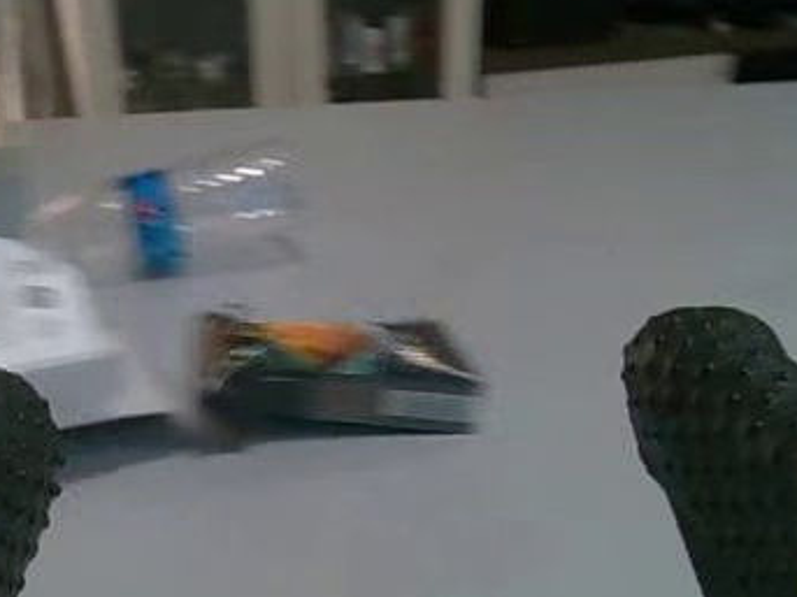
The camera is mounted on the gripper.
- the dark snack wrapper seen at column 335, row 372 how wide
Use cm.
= 3.5
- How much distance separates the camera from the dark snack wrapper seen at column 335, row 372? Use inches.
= 12.3
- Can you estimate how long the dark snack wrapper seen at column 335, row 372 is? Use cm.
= 9.4
